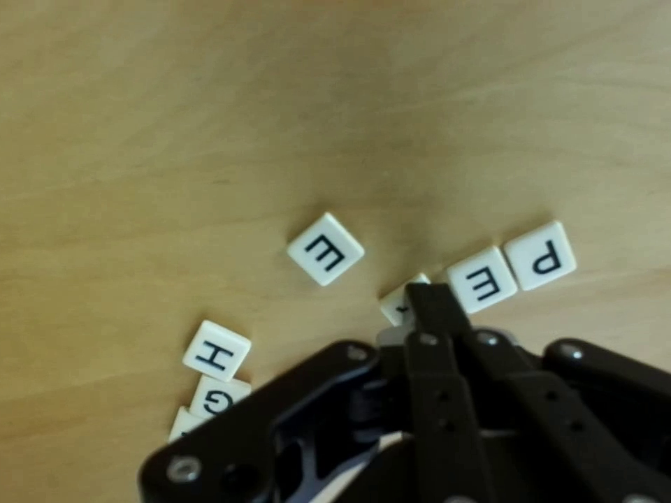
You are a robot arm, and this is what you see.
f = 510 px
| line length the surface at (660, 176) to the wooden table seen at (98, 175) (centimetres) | 17.4 |
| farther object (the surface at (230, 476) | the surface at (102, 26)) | surface at (102, 26) |
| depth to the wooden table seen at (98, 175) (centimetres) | 15.8 |
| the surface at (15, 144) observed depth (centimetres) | 15.3 |
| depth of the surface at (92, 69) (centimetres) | 14.5 |
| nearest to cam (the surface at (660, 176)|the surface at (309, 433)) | surface at (309, 433) |
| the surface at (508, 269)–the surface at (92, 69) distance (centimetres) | 14.0 |
